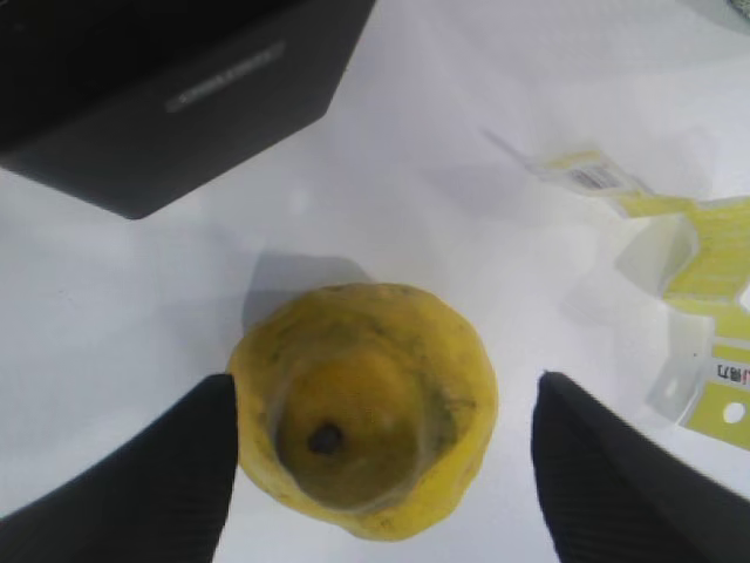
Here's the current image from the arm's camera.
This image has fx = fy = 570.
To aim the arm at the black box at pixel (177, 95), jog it 3.5 centimeters to the left and 6.4 centimeters up.
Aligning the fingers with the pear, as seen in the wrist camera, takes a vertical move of 0.8 centimeters up.
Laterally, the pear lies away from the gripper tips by 0.3 centimeters to the left.
